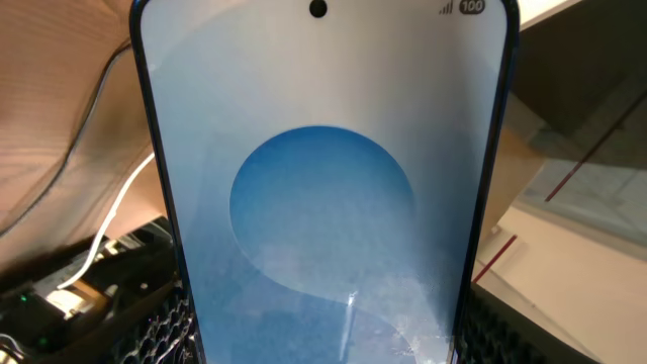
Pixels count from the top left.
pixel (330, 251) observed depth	8.1 cm
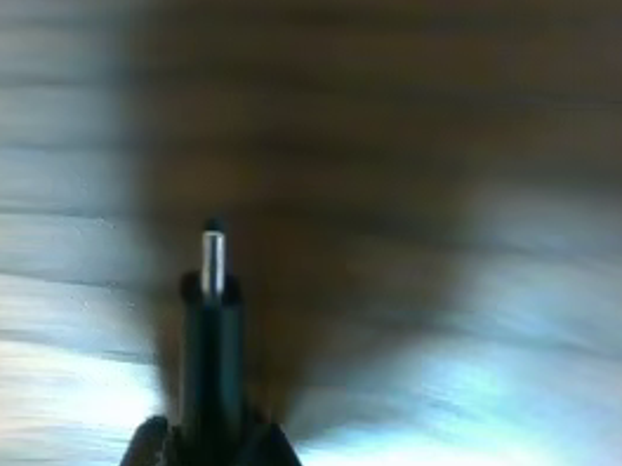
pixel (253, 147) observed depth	8.4 cm
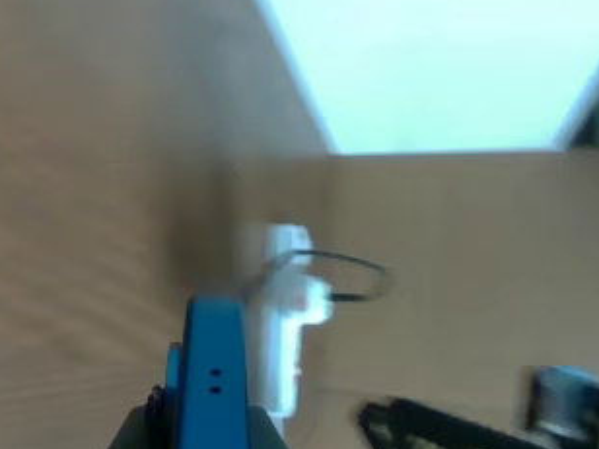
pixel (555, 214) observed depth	105.3 cm
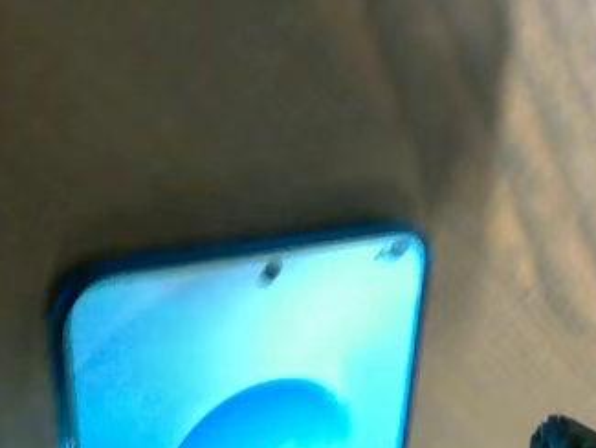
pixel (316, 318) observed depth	11.1 cm
